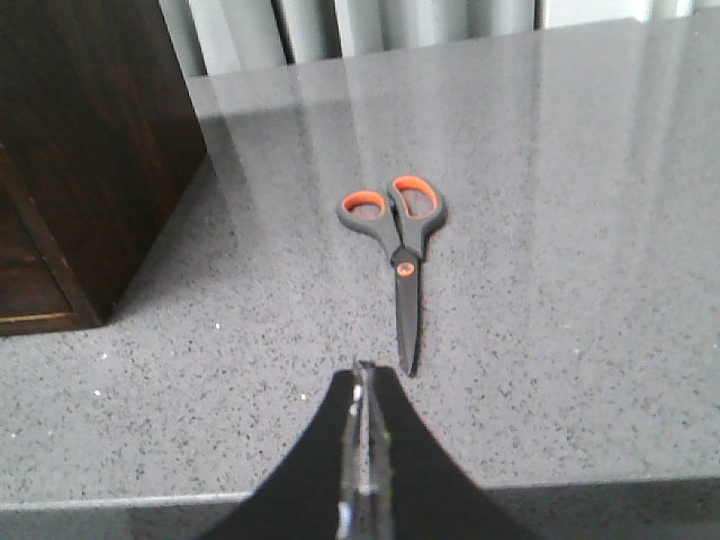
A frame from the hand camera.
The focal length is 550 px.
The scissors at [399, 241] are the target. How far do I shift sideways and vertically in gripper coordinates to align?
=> 27 millimetres to the right / 48 millimetres down
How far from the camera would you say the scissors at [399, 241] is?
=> around 369 millimetres
